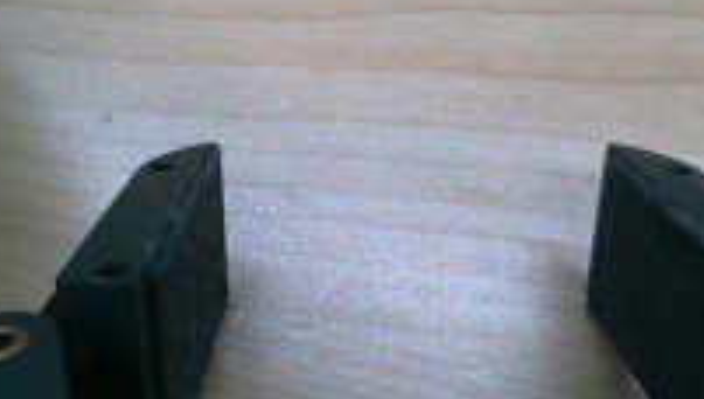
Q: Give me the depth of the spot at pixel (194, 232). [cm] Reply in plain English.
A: From the viewpoint of this photo, the spot at pixel (194, 232) is 8.3cm away.
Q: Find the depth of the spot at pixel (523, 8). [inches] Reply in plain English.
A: In camera coordinates, the spot at pixel (523, 8) has a depth of 5.4in.
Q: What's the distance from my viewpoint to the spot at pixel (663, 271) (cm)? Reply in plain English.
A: The spot at pixel (663, 271) appears at a camera distance of 8.1cm.
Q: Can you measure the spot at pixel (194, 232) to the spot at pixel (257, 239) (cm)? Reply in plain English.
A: As the crow flies, the spot at pixel (194, 232) to the spot at pixel (257, 239) is 3.4cm.
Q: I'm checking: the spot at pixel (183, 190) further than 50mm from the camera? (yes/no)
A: yes
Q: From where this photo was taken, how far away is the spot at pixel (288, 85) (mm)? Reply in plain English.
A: The distance between the lens and the spot at pixel (288, 85) is 129mm.
